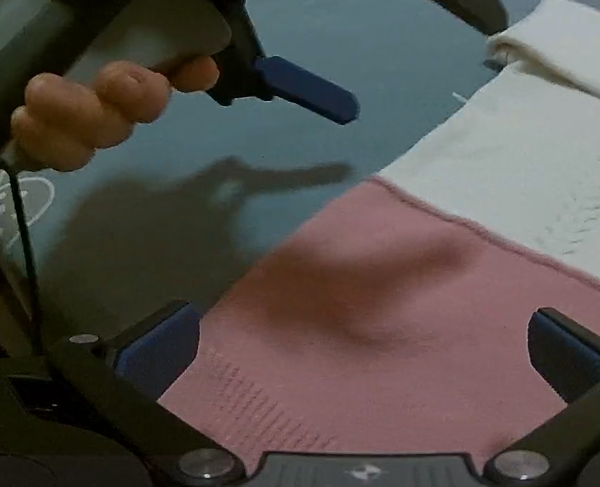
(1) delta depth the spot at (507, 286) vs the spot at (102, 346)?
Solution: 4.9 inches, approximately.
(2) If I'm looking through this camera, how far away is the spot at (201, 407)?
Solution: 7.7 inches or so.
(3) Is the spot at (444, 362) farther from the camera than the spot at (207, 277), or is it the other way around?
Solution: The more distant is the spot at (207, 277).
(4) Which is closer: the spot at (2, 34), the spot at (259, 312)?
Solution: It looks like the spot at (2, 34) is nearer.
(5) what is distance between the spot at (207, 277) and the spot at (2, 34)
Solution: Roughly 5.6 inches in a straight line.
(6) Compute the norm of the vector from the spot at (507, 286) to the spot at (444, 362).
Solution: roughly 1.9 inches
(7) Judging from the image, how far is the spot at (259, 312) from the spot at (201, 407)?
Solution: Approximately 2.0 inches.
